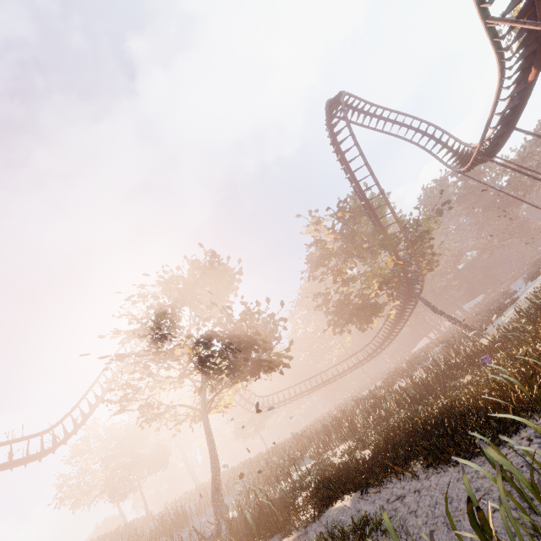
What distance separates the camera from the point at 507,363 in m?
10.7

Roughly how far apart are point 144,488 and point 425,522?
90891mm

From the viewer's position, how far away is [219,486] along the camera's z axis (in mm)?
13578

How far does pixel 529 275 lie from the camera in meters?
47.4

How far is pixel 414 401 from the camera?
15711mm

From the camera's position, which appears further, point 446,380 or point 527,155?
point 527,155

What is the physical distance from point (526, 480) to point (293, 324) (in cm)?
6258

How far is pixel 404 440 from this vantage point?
9297mm

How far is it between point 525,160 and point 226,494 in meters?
76.9

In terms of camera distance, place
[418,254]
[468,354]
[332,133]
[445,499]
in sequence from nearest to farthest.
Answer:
[445,499]
[468,354]
[332,133]
[418,254]

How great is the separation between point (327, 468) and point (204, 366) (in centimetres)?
747

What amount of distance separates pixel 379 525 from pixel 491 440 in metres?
2.89

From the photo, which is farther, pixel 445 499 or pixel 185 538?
pixel 185 538

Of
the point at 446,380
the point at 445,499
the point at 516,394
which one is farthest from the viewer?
the point at 446,380

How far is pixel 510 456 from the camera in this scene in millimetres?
4895

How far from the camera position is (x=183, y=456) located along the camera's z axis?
48719mm

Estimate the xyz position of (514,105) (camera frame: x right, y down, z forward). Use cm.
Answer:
(1261, -854, 1398)

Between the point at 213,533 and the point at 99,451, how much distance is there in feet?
155

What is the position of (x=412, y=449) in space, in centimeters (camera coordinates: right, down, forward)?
(420, 530, 802)

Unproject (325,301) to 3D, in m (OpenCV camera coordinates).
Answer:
(6.72, 3.75, 32.84)

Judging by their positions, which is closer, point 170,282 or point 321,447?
point 170,282

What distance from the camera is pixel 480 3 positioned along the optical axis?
8.93 meters

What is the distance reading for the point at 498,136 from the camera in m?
16.4
